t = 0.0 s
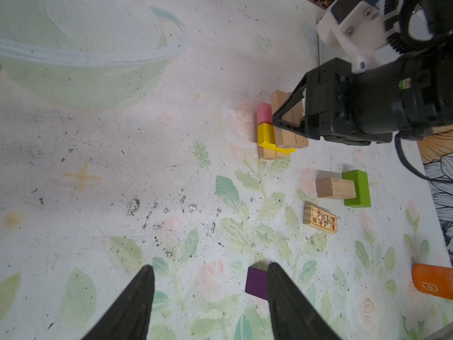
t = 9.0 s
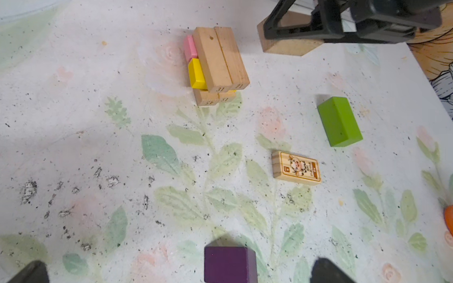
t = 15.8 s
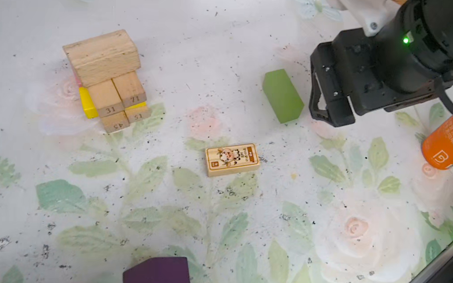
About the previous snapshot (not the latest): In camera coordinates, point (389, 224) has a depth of 41.5 cm.
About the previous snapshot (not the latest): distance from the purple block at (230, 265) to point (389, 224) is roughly 26.4 cm
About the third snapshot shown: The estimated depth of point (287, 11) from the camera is 50.9 cm.
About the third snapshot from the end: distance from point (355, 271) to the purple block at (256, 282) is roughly 21.5 cm
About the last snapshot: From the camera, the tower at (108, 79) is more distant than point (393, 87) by 13.7 cm.
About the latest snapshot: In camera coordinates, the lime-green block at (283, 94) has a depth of 38.8 cm.
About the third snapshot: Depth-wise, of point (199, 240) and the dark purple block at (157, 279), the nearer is the dark purple block at (157, 279).
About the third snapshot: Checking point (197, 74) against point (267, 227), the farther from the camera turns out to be point (197, 74).
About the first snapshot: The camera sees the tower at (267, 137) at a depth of 29.5 cm.
